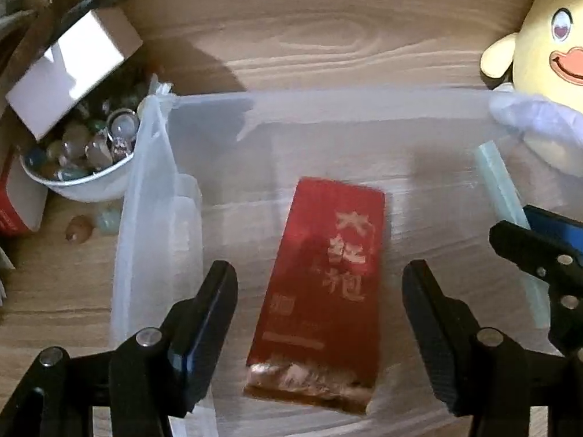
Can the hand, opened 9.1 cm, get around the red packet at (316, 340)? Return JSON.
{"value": true}

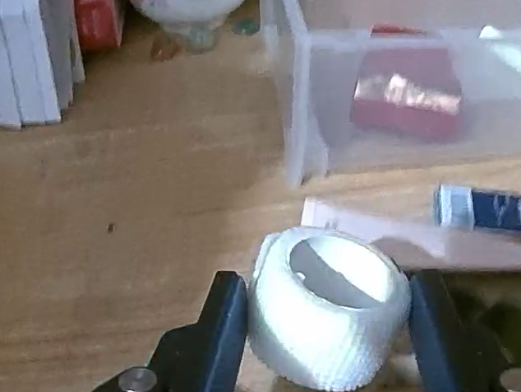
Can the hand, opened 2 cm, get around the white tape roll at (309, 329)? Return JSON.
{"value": false}

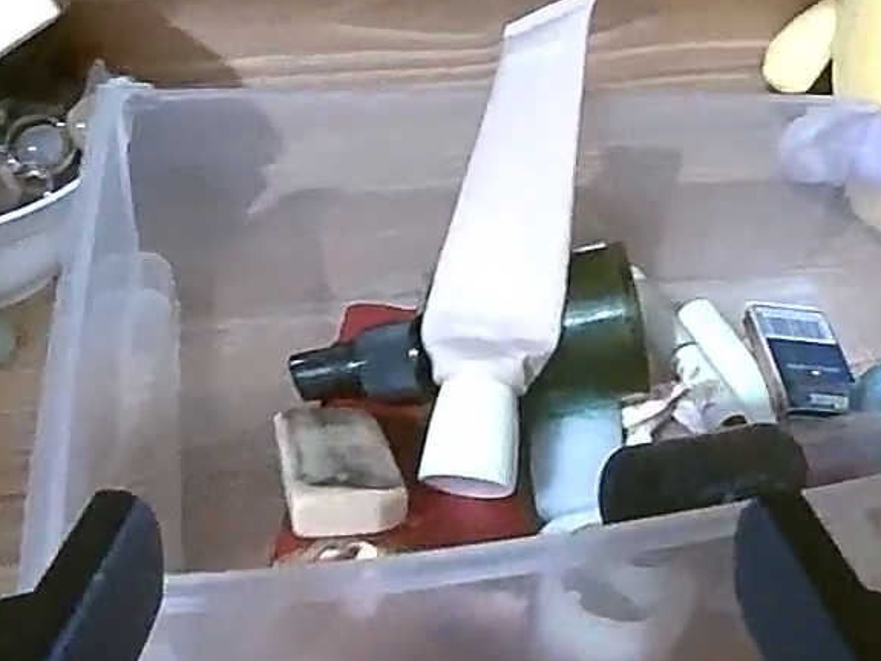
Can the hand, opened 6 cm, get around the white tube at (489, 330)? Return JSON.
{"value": true}

